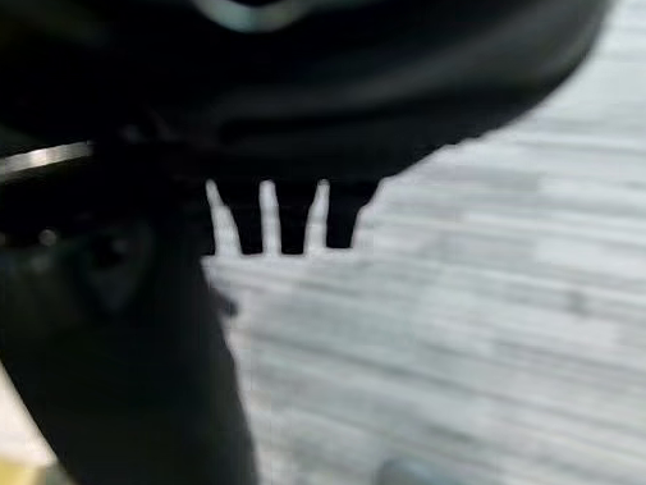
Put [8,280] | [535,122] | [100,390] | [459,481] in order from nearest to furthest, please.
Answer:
[8,280] < [100,390] < [459,481] < [535,122]

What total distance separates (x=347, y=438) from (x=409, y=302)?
20.8 cm

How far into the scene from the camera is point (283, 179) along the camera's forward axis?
62 mm

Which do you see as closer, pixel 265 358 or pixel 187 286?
pixel 187 286

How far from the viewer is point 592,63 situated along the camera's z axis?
2.126 feet

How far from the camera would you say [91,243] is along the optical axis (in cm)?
4.4

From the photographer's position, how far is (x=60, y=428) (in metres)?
0.063

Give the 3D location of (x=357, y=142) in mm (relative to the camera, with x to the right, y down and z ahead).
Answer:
(5, -14, 56)

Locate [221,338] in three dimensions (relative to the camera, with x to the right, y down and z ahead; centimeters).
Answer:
(-2.0, 1.9, 7.4)

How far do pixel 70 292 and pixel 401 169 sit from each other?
0.066 meters

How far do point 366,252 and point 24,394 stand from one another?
1.837 feet

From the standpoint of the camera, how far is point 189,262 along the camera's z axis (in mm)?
59

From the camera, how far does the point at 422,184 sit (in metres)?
0.631

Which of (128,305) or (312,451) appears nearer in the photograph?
(128,305)

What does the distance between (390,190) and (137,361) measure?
603mm

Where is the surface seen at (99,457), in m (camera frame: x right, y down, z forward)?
(-0.043, 0.041, 0.069)

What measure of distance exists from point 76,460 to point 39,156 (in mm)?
58

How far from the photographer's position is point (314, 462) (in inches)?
20.21

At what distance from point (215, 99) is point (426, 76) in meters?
0.026

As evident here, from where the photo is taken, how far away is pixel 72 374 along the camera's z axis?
0.189 ft

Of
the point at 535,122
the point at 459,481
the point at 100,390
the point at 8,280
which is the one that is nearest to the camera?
the point at 8,280

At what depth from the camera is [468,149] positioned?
0.638 meters

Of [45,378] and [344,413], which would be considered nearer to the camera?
[45,378]
